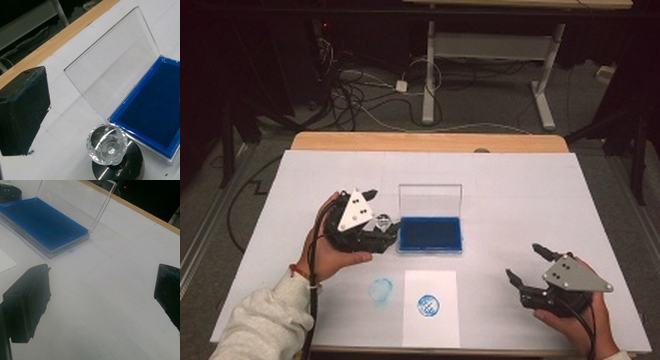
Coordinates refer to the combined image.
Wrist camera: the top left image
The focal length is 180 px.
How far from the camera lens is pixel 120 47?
0.226 m

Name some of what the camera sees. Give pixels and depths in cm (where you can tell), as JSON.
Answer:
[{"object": "open ink pad box", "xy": [154, 108], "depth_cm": 20.7}, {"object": "clear crystal knob", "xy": [108, 143]}, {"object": "raised clear lid", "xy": [113, 66]}]

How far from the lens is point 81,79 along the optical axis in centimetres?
20.0

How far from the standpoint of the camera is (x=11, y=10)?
1469 millimetres

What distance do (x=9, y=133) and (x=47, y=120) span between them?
0.200m

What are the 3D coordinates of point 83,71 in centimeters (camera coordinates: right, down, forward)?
(-0.7, -2.1, 20.0)

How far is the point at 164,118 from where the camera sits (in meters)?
0.195

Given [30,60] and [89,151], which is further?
[30,60]

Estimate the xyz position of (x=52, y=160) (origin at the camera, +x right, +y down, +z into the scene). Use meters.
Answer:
(-0.046, 0.088, 0.223)

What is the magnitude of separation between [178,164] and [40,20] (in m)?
1.742

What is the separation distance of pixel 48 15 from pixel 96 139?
1769 millimetres

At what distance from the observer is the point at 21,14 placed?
153.1cm

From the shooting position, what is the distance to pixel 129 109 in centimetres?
21.7

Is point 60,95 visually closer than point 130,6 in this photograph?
Yes

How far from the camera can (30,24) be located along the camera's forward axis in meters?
1.619

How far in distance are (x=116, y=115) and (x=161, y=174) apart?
0.268ft

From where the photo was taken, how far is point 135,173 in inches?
6.37

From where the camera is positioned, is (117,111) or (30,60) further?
(30,60)
